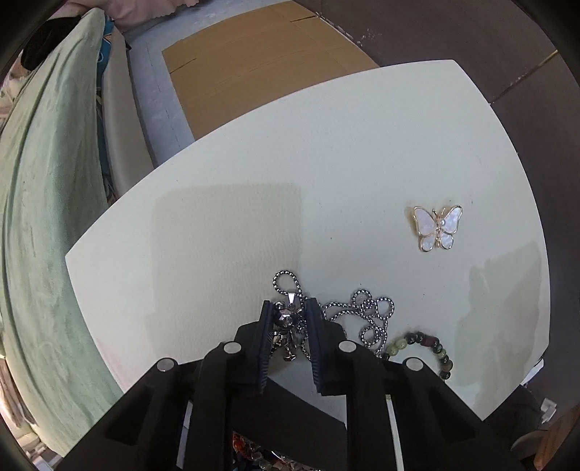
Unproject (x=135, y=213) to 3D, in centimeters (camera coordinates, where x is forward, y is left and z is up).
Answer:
(12.5, 10.6, 2.4)

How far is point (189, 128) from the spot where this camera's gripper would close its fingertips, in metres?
0.689

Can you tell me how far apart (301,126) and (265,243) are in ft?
0.247

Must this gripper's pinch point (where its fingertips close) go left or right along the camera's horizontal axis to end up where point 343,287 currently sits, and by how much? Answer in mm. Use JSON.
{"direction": "right", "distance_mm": 31}

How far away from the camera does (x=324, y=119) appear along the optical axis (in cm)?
12.3

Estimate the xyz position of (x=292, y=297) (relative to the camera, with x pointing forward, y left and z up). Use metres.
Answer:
(0.123, -0.002, -0.028)

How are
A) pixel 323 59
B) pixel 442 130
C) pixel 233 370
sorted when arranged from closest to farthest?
pixel 233 370
pixel 442 130
pixel 323 59

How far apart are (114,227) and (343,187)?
0.161m

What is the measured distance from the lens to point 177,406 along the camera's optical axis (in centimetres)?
4.9

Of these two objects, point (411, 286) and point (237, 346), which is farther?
point (411, 286)

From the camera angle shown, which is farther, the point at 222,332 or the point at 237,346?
the point at 222,332

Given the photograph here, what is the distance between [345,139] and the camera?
0.401ft

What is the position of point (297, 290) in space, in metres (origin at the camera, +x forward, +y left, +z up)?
(0.124, -0.004, -0.024)

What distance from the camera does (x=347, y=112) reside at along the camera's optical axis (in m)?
0.122

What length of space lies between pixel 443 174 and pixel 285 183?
10.8 cm

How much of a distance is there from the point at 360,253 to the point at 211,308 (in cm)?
9.3

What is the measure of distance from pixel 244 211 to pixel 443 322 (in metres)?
0.151

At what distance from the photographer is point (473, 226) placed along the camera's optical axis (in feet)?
0.392

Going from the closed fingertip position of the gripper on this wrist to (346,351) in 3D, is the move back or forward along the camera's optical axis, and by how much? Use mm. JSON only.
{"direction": "back", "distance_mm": 62}

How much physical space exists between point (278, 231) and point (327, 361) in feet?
0.251

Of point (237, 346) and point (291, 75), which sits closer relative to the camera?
point (237, 346)

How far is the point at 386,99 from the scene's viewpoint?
121mm

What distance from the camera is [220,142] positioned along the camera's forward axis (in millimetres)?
124

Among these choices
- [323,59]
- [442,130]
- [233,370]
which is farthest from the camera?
[323,59]

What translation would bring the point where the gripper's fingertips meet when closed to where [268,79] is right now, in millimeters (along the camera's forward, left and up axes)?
(442, 68, 584)

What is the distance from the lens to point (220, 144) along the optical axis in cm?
12.4

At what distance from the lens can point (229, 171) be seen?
124 millimetres
